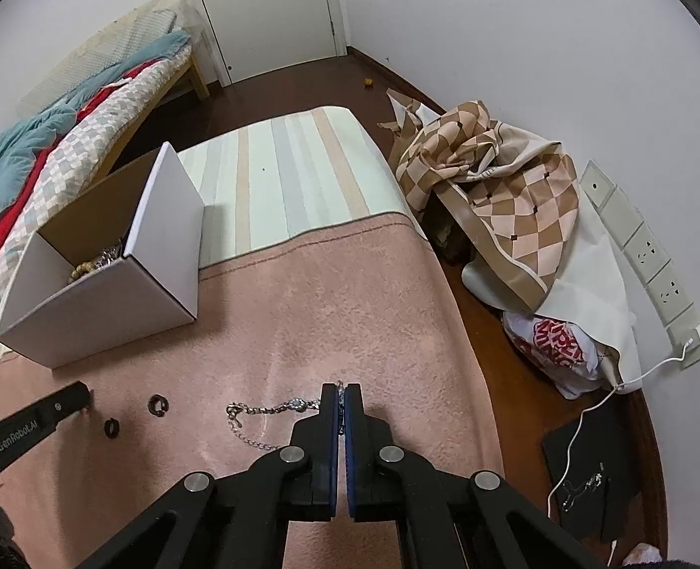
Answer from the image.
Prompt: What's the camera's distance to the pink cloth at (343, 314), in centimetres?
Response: 17.1 centimetres

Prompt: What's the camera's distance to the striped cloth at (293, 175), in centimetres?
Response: 24.5 centimetres

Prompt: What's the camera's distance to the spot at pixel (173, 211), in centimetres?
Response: 17.9 centimetres

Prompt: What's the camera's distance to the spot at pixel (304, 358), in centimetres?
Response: 15.9 centimetres

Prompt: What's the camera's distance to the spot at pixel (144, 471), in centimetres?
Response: 12.6 centimetres

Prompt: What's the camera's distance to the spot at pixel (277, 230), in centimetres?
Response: 21.3 centimetres

